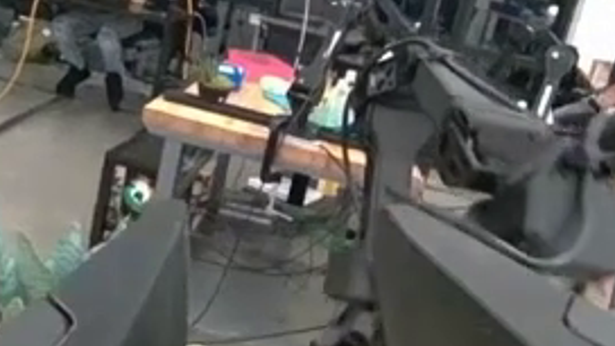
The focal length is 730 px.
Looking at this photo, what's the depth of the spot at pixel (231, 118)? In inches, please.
Approx. 79 in.
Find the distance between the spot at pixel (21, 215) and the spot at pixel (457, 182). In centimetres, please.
Approx. 292 cm.
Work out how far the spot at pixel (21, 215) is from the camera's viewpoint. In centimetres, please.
Approx. 309 cm.
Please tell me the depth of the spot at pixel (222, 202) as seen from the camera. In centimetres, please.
Approx. 301 cm.
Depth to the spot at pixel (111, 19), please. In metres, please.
Approx. 4.45 m.
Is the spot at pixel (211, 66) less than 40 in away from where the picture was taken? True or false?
False.
